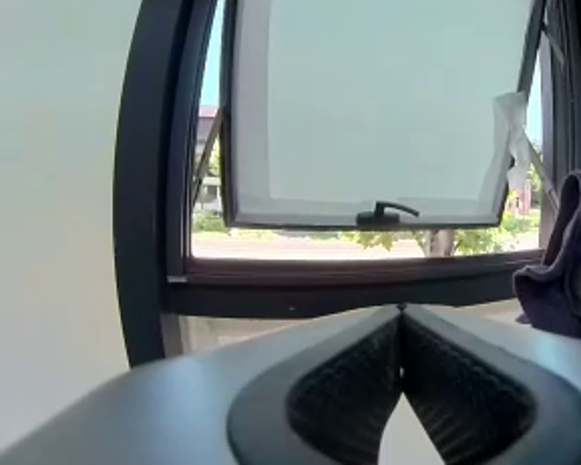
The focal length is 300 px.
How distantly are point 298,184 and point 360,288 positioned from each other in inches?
14.13

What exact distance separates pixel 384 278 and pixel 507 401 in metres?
0.48

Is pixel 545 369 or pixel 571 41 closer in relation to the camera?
pixel 545 369

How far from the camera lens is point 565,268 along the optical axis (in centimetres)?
12.1

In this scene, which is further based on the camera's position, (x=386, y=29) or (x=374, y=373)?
(x=386, y=29)

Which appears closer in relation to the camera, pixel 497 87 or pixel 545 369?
pixel 545 369

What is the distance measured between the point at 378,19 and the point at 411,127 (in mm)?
290

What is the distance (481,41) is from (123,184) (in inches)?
33.55

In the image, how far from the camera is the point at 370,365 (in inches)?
3.83

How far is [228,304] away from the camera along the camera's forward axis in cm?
54.8

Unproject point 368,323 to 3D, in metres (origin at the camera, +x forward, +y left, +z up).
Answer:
(0.102, -0.025, -0.031)

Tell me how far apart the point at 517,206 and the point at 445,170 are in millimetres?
285

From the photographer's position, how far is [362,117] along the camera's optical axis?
27.59 inches

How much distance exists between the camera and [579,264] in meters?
0.12

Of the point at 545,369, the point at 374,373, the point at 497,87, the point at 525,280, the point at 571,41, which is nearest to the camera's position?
the point at 545,369

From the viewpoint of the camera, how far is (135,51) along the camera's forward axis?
44.8 cm

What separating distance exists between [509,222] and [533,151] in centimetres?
26.1

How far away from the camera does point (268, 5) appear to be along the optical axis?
1.976 ft

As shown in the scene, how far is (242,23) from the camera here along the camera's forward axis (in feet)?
2.05

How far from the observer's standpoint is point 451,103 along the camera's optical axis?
655mm

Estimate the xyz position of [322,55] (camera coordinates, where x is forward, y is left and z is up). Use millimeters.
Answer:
(645, -54, 414)

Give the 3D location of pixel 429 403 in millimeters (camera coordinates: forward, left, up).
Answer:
(96, -43, -63)

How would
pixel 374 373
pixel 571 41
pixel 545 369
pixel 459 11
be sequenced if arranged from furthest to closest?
pixel 459 11 > pixel 571 41 > pixel 374 373 > pixel 545 369
